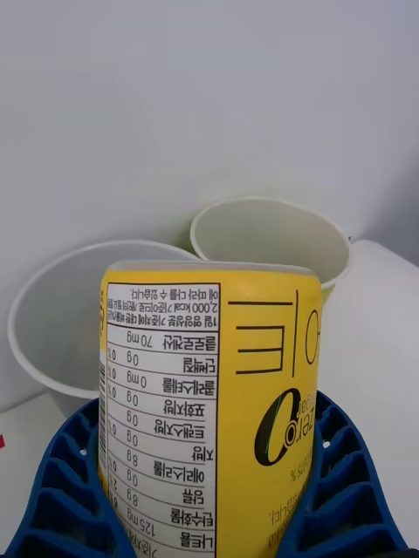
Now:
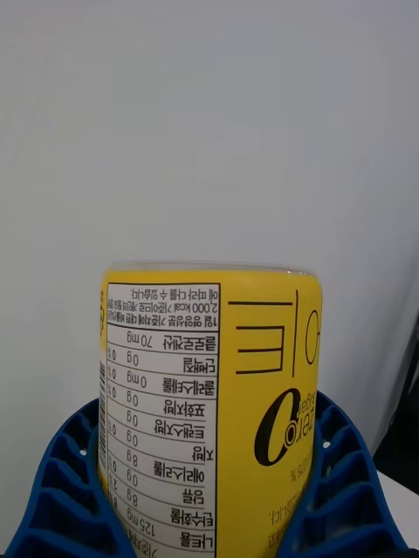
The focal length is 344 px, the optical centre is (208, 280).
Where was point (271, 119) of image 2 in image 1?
out of view
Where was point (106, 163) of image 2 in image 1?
out of view
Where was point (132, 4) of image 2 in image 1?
out of view
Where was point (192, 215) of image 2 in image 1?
out of view
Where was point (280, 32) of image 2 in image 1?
out of view
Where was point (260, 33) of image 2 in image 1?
out of view
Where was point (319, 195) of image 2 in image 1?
out of view
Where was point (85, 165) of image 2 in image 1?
out of view
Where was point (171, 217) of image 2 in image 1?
out of view
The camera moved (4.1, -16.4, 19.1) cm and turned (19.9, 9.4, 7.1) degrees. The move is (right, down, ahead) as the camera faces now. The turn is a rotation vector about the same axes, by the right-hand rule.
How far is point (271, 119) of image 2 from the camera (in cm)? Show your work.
In image 1: out of view, so can't triangulate
Estimated depth ≈ 38.3 cm
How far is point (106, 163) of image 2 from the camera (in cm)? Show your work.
In image 1: out of view, so can't triangulate
Estimated depth ≈ 26.8 cm
